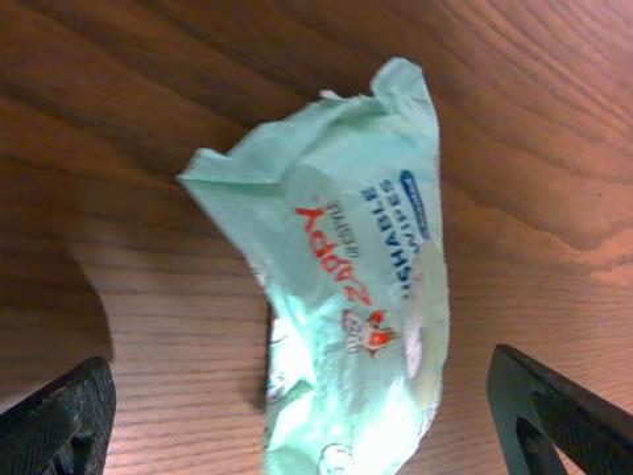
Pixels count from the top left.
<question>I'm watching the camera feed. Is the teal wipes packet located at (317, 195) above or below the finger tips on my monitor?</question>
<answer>above</answer>
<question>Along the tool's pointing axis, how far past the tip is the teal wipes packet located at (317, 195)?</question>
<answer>0.9 inches</answer>
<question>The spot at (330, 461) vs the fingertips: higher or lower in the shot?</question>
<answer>lower</answer>
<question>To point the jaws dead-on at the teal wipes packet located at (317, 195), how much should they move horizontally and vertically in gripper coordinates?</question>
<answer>0.2 inches to the right, 1.5 inches up</answer>
